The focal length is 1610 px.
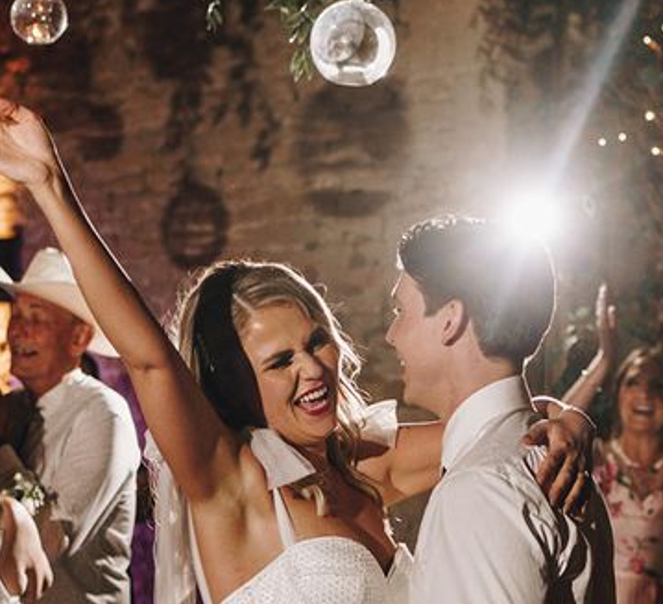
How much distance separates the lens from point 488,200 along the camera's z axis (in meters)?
4.89

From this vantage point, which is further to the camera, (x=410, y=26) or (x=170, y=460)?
(x=410, y=26)

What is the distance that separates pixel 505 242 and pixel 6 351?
181 inches

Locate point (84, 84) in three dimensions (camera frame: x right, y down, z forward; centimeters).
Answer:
(-97, -86, 631)

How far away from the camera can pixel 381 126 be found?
520 cm

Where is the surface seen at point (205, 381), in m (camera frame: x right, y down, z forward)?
(-0.20, 0.13, 2.60)

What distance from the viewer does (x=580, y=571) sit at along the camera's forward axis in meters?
2.28

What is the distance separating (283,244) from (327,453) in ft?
9.20

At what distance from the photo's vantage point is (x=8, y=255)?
6665 millimetres

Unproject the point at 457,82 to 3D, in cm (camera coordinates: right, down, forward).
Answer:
(39, -68, 500)

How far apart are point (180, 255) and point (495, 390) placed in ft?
11.8

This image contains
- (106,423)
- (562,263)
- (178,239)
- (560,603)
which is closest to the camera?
(560,603)

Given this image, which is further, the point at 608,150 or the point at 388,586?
the point at 608,150

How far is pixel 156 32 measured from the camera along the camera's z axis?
6.01m

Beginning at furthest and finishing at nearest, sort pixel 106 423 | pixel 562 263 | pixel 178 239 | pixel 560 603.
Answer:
pixel 178 239
pixel 562 263
pixel 106 423
pixel 560 603

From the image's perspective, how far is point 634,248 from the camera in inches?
192

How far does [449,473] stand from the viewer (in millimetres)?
2247

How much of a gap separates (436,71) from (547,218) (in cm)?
61

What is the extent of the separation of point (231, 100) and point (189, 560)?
3374 millimetres

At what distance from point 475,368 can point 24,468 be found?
6.66 feet

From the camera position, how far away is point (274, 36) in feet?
18.2

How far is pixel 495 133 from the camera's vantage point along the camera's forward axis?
4894mm

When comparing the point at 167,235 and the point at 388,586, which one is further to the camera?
the point at 167,235
